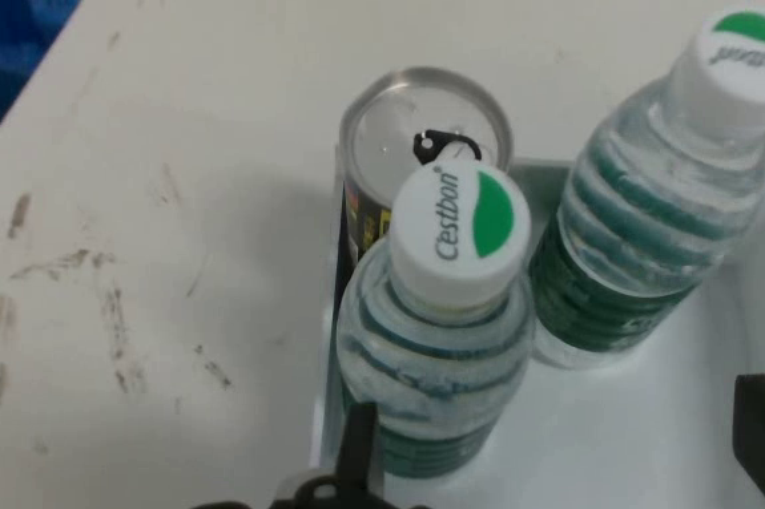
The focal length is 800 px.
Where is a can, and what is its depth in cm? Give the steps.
Position in the image: (423, 113)
Edges: (343, 185), (490, 94)
Apparent size = √((490 - 343)² + (185 - 94)²) = 173 px
Real size ≈ 5.4 cm
Depth = focal length × real size / apparent size = 800 × 5.4 / 173 = 25.0 cm
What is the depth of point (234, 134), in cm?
40.8
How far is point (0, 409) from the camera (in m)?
0.34
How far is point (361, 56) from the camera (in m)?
0.43
